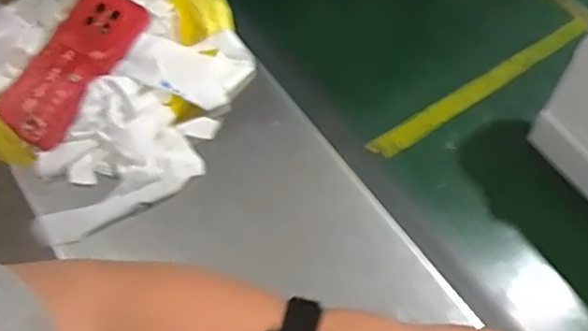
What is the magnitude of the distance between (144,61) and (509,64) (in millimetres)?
409

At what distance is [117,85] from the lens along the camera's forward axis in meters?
0.62

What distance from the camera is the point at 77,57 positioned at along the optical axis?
638 mm

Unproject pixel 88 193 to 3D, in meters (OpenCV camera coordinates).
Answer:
(-0.194, 0.026, 0.601)

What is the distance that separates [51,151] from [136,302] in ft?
1.11

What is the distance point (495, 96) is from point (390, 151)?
14.3 cm

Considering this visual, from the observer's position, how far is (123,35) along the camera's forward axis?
0.64 metres

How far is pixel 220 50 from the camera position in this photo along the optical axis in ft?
2.21

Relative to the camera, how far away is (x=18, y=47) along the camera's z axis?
2.075 feet

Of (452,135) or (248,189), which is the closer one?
(248,189)

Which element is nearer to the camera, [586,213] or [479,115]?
[586,213]

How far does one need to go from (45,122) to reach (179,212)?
0.16 metres

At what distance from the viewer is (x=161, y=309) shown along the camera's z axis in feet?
1.04

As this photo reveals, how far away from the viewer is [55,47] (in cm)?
64.7

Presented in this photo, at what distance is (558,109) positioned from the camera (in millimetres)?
595

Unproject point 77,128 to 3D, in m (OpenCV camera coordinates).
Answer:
(-0.209, -0.035, 0.613)

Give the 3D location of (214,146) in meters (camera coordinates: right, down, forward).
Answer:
(-0.080, -0.019, 0.631)

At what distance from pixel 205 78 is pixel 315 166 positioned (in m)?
0.16

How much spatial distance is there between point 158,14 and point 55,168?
0.19m

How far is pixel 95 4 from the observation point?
657 millimetres

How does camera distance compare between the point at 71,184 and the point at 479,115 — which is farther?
the point at 479,115
